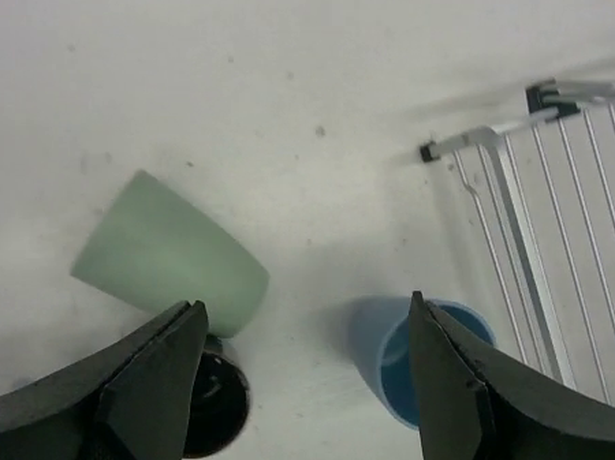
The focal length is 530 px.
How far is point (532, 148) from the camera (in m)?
0.443
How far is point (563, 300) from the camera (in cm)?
45.3
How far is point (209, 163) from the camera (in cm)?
38.1
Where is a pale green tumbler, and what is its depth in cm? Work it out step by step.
Location: (155, 251)
Edge pixels: (103, 219), (251, 318)
Span in pixels = √((251 − 103)² + (318 − 219)²) = 178 px
True span ≈ 10.5 cm
Depth = focal length × true span ÷ span in pixels = 530 × 10.5 ÷ 178 = 31.3 cm
